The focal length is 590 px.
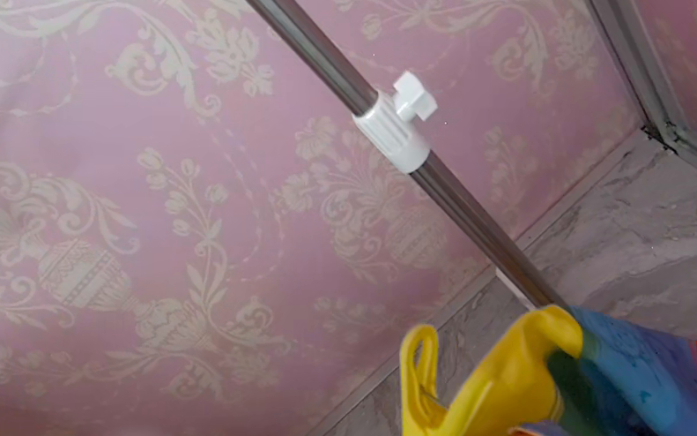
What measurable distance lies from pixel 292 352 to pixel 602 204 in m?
0.441

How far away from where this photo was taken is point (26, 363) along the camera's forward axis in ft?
2.298

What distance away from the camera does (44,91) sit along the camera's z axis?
1.848 feet

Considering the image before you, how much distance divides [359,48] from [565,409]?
445 millimetres

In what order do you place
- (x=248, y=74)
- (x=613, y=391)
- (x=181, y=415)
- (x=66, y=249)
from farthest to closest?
(x=181, y=415) > (x=66, y=249) > (x=248, y=74) > (x=613, y=391)

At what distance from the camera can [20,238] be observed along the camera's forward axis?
62.5 centimetres

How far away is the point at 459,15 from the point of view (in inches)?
24.86

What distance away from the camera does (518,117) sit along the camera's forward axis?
715 millimetres

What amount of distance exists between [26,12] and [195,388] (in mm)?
458

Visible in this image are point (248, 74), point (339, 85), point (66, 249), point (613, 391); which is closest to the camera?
point (613, 391)

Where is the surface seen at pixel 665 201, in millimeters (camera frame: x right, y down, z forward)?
(367, -17, 668)

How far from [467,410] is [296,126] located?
45.9cm

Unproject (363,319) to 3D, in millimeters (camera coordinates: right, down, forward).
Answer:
(22, 130, 805)

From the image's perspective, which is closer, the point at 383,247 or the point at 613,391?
the point at 613,391

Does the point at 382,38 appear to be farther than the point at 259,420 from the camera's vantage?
No

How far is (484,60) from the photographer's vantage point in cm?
66.5

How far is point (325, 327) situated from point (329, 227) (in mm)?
147

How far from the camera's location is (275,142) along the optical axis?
2.120 ft

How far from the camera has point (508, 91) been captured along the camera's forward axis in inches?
27.28

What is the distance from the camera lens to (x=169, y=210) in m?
0.652

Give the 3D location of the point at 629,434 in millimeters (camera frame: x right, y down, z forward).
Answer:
(134, 96, 269)

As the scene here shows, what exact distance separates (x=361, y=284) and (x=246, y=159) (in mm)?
229

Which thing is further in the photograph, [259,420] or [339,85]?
[259,420]
